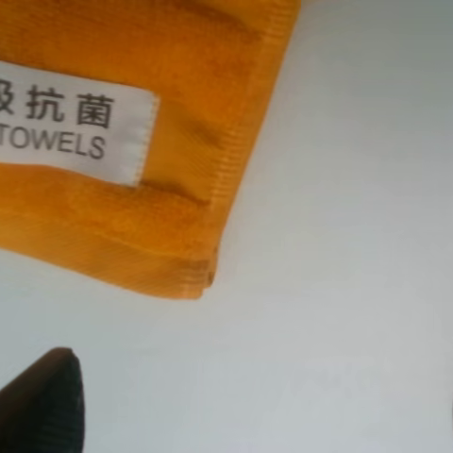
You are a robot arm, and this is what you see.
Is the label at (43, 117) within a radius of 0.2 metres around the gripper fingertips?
Yep
